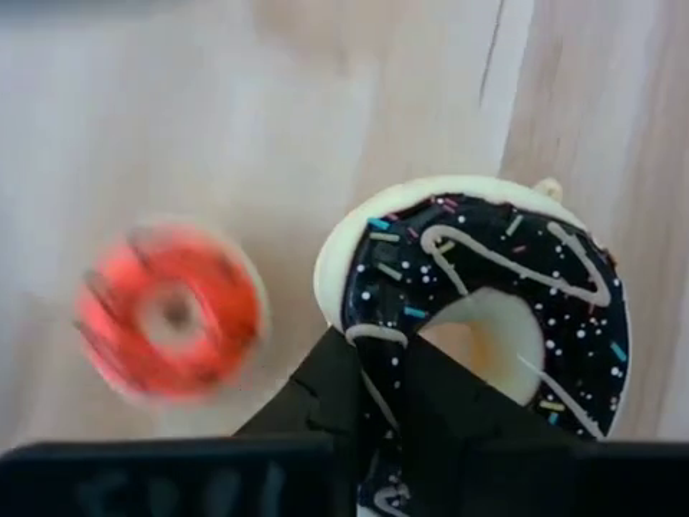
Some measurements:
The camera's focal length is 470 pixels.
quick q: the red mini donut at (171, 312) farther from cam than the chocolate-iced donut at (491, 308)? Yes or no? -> yes
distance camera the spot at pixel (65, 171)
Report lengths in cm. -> roughly 14 centimeters
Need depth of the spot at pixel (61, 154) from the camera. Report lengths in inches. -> roughly 5 inches
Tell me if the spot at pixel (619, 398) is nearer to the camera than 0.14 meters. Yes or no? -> yes
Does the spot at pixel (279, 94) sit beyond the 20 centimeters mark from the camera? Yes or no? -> no
